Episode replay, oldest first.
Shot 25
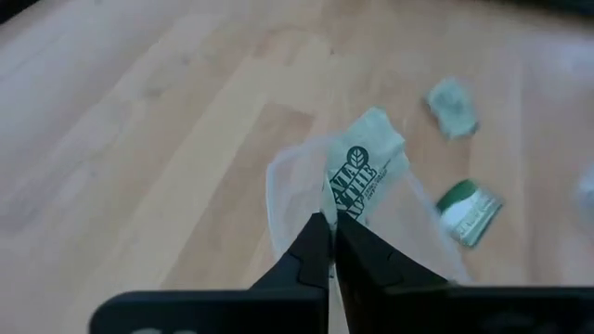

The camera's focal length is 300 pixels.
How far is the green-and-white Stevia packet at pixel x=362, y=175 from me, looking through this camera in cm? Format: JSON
{"estimate_cm": 11.3}
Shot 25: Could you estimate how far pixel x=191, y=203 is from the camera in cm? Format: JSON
{"estimate_cm": 22.5}
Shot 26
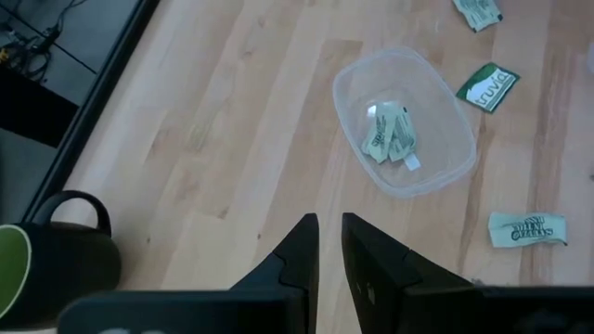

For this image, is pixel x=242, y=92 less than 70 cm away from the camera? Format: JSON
{"estimate": true}
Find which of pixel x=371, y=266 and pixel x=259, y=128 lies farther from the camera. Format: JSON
{"estimate": "pixel x=259, y=128"}
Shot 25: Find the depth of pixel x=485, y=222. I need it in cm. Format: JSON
{"estimate_cm": 22.9}
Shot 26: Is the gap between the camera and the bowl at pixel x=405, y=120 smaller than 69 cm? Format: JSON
{"estimate": true}
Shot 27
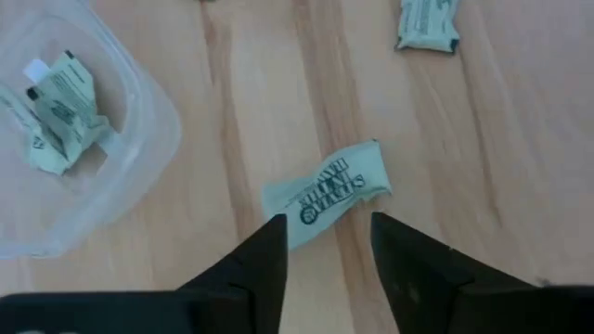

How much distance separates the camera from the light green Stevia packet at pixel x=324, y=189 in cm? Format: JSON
{"estimate_cm": 13.5}
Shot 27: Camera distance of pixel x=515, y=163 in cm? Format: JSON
{"estimate_cm": 13.1}
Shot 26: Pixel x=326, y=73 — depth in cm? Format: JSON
{"estimate_cm": 36.2}
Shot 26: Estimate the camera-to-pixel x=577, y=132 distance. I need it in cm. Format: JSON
{"estimate_cm": 27.3}
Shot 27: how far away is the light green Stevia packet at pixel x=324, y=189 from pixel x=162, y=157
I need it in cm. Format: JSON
{"estimate_cm": 8.4}
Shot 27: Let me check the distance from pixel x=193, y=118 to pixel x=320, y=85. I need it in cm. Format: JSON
{"estimate_cm": 6.6}
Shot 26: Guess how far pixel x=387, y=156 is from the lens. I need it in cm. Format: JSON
{"estimate_cm": 30.9}
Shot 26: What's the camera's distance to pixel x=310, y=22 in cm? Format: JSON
{"estimate_cm": 39.4}
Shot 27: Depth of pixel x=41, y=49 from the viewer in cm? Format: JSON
{"estimate_cm": 16.7}
